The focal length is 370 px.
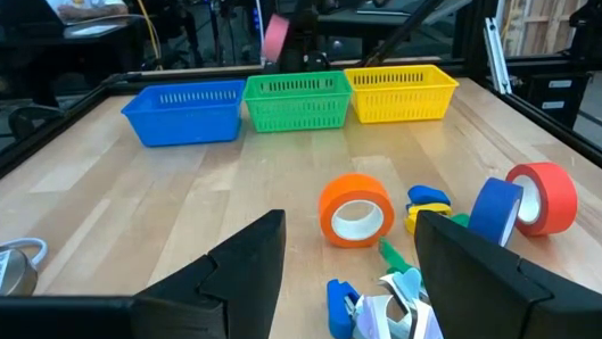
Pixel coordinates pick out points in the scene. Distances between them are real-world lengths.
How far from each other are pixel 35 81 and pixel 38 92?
0.077m

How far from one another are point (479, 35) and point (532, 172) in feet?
1.564

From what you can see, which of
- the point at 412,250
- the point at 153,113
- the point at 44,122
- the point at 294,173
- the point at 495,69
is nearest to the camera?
the point at 412,250

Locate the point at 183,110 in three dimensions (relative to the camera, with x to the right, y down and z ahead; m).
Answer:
(-0.151, -0.076, 0.479)

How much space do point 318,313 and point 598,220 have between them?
266 millimetres

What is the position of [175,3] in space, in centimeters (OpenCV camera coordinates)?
(-94.2, -124.9, 277.6)

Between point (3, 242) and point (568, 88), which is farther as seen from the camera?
point (568, 88)

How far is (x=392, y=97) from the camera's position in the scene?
51.2cm

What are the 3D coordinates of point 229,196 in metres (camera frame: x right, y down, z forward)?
(-0.076, 0.029, 0.399)

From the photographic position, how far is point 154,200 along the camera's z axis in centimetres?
39.8

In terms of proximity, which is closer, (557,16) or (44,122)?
(44,122)

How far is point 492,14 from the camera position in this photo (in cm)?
65.5

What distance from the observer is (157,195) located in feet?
1.335

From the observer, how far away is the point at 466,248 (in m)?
0.078

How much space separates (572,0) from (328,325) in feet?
11.850

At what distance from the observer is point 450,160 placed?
1.422ft

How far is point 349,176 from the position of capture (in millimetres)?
301

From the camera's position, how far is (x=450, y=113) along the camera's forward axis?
56.6 centimetres

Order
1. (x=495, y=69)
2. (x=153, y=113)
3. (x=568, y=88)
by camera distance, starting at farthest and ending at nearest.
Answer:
(x=568, y=88) > (x=495, y=69) > (x=153, y=113)

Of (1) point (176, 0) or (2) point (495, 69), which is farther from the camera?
(1) point (176, 0)

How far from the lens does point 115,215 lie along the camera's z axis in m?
0.379

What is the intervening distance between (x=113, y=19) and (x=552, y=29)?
3253 mm

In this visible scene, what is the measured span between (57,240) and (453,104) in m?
0.569
